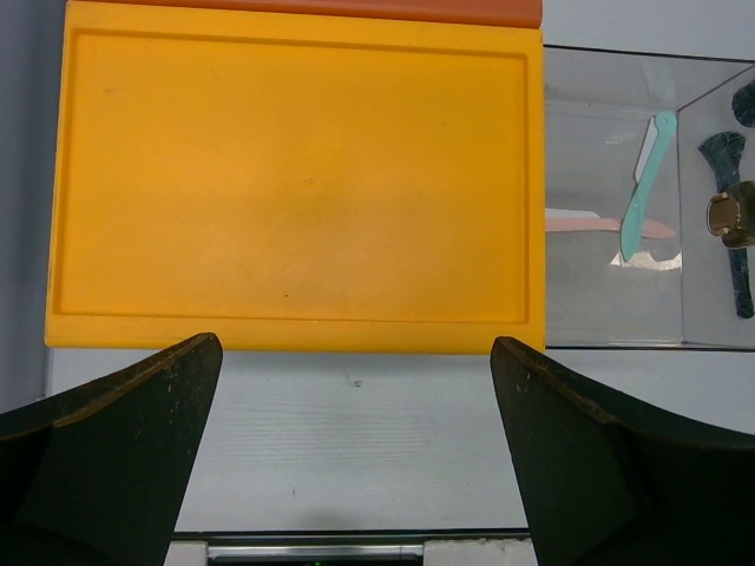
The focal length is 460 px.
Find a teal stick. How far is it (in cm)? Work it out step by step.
Pixel: (643, 189)
Edge pixels: (624, 259), (667, 111)
Size in pixels = sqrt((667 - 624)^2 + (259 - 111)^2) = 154 px
Real size ≈ 16.5 cm
Depth = focal length * real size / size in pixels = 460 * 16.5 / 154 = 49.3 cm
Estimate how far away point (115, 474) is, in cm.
9.0
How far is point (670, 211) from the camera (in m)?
0.47
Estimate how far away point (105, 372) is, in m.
0.43
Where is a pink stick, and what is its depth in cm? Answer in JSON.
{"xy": [584, 222], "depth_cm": 46.4}
